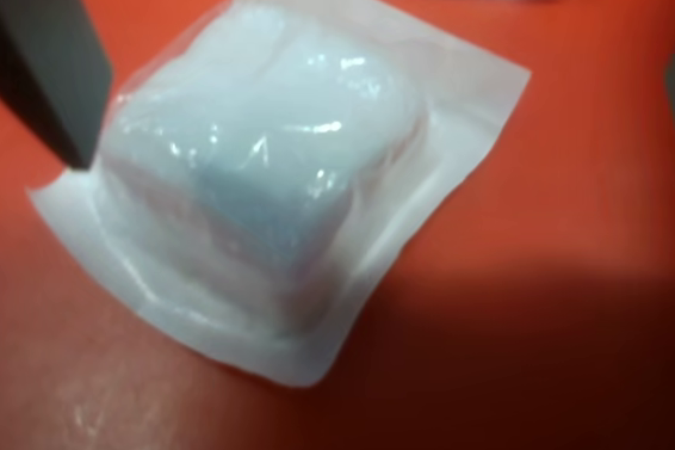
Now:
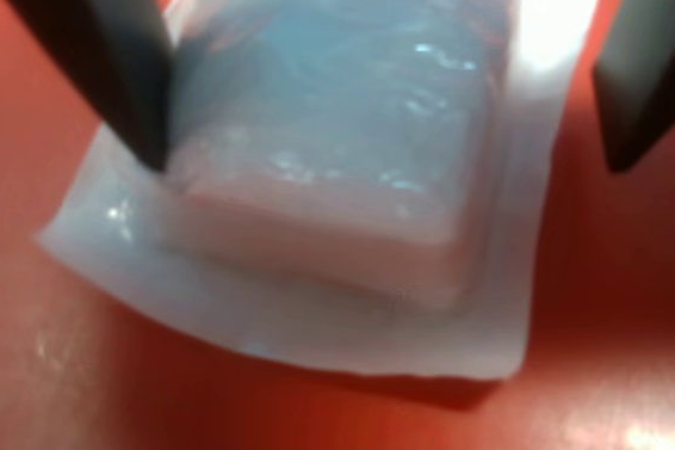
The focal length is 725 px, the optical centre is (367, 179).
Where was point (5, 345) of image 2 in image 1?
[50, 418]
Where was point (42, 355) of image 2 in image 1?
[80, 424]
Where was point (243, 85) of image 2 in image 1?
[235, 213]
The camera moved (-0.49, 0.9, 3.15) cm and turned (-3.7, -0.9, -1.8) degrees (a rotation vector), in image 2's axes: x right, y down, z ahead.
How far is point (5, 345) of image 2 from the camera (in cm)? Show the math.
Match in image 1: (50, 418)
Lens distortion: small
Without the rotation = (50, 418) rotated by (3.7, 0.9, 1.8) degrees = (63, 356)
Shift in x = 63 - 5 = 58 px
Pixels from centre = 63 - 367 = -304 px
Depth = (focal length · move right - pixels from centre · move ahead) / shift = (725 · (-0.49) - (-304) · 3.15) / 58 = (-355.25 - (-957.6)) / 58 = 602.35 / 58 = 10.4 cm
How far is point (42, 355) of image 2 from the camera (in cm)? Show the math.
Match in image 1: (80, 424)
Lens distortion: small
Without the rotation = (80, 424) rotated by (3.7, 0.9, 1.8) degrees = (92, 363)
Shift in x = 92 - 42 = 50 px
Pixels from centre = 92 - 367 = -275 px
Depth = (focal length · move right - pixels from centre · move ahead) / shift = (725 · (-0.49) - (-275) · 3.15) / 50 = (-355.25 - (-866.25)) / 50 = 511 / 50 = 10.2 cm
